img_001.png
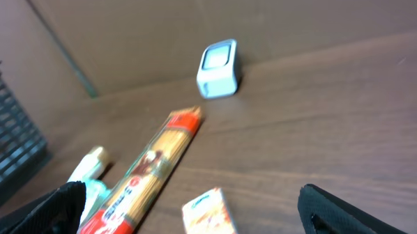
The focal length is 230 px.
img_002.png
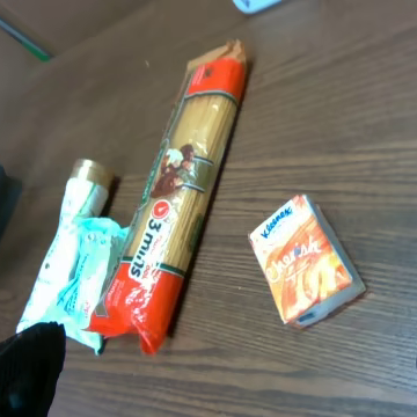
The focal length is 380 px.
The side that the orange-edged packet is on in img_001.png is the left.
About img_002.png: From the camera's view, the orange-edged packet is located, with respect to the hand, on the right.
